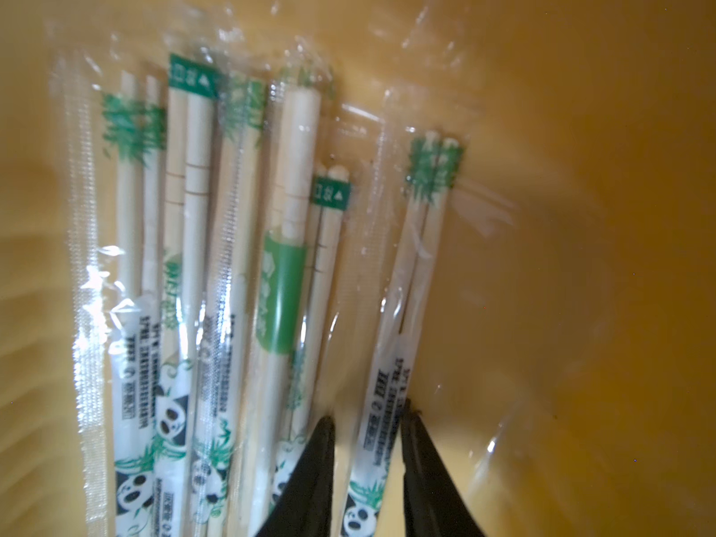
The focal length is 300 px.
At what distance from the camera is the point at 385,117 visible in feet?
0.22

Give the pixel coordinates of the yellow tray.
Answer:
(631,241)

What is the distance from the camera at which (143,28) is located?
0.215 ft

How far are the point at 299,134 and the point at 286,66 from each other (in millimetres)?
14

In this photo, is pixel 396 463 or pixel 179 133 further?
pixel 396 463

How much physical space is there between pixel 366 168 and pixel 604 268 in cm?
6.6

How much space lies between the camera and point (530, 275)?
0.252 ft

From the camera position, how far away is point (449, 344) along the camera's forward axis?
8.2 cm

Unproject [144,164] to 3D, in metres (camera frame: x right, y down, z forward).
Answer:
(-0.049, -0.023, 0.073)

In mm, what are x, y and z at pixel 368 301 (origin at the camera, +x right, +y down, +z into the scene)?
(3, 8, 78)

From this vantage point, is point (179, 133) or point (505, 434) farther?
point (505, 434)

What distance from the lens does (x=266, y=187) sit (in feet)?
0.24

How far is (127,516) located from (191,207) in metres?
0.10

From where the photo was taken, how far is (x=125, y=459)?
0.306 feet

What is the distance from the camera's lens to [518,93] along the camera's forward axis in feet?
0.21

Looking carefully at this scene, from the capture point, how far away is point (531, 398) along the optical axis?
0.09 metres
